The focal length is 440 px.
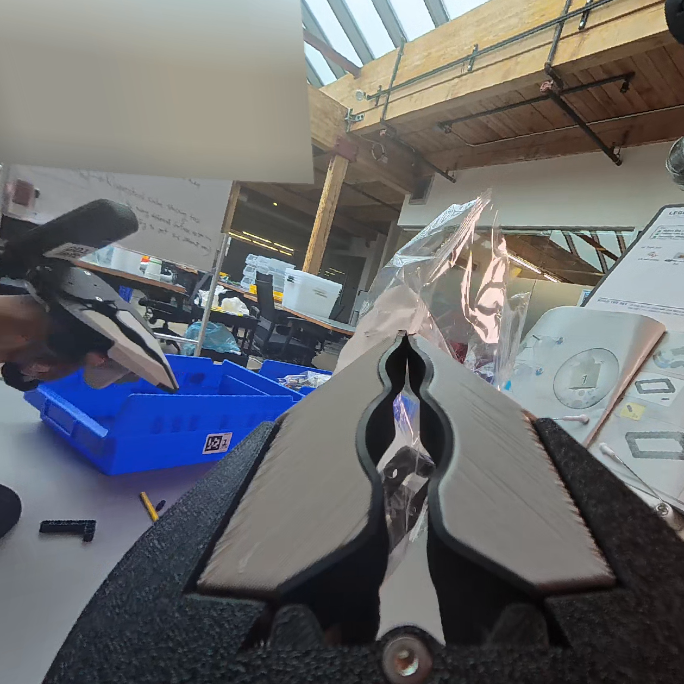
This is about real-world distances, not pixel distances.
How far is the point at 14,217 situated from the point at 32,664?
8.070ft

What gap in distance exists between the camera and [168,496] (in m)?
0.518

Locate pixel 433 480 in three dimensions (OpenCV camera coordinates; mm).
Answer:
(19, 27, 81)

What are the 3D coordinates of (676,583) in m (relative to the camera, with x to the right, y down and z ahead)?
(0.049, 0.035, 0.054)

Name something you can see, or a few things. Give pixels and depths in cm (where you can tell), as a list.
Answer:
- whiteboard (160, 219): 256.0 cm
- blue bin (149, 428): 54.9 cm
- little black-and-white square sticker (218, 443)

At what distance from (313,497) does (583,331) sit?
56.9cm

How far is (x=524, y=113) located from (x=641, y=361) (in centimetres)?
511.9

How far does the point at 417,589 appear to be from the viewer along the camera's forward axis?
1.400ft

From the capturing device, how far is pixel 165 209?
2.562 metres

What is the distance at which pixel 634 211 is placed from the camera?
12.386 feet

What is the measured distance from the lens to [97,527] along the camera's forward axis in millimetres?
435

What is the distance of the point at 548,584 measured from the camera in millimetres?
57

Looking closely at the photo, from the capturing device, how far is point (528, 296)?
4.341 meters

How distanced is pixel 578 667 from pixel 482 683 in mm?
12

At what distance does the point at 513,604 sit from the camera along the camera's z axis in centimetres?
5.7
